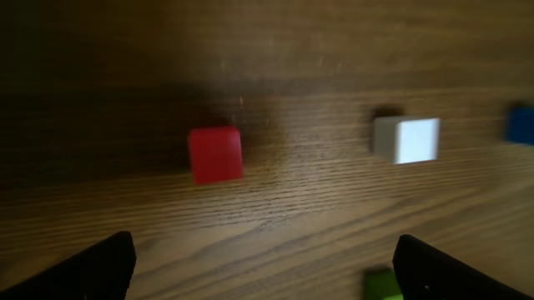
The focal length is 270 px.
Along the viewing direction, how far away is the white cube at column 406, row 139?
(A) 7.8 centimeters (B) 16.1 centimeters
Answer: B
Along the viewing direction, how far away is the green cube at column 382, row 285?
(A) 19.9 centimeters (B) 12.8 centimeters
Answer: A
Along the viewing direction, how far away is the blue cube at column 521, row 124?
(A) 12.7 centimeters (B) 19.9 centimeters
Answer: B
Along the viewing direction, how far away is the pink-red cube at column 215, row 155?
(A) 8.8 centimeters (B) 13.9 centimeters
Answer: B
Would the gripper have to move left or right to meet the blue cube at column 521, row 124?
(A) left (B) right
Answer: B
How far to the left or right of where the gripper is pointing is the green cube at column 382, row 285?
(A) left: 8.6 centimeters (B) right: 8.6 centimeters
Answer: B
